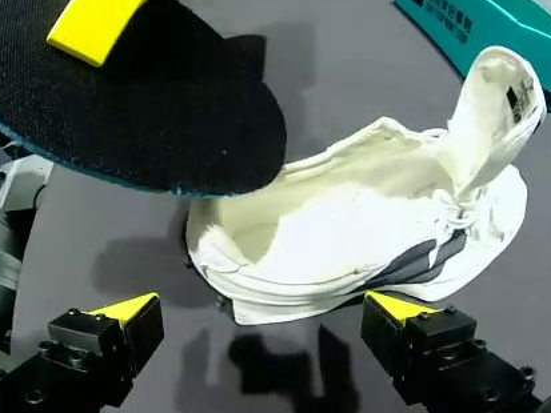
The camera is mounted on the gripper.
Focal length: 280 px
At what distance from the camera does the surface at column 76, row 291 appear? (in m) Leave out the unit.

0.224

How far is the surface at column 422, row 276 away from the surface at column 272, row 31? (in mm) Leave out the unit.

442

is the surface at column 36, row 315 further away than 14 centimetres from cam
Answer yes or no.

yes

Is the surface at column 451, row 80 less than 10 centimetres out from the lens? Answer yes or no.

no

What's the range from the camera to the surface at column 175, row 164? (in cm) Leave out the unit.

8.2

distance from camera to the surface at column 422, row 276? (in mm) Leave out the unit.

172

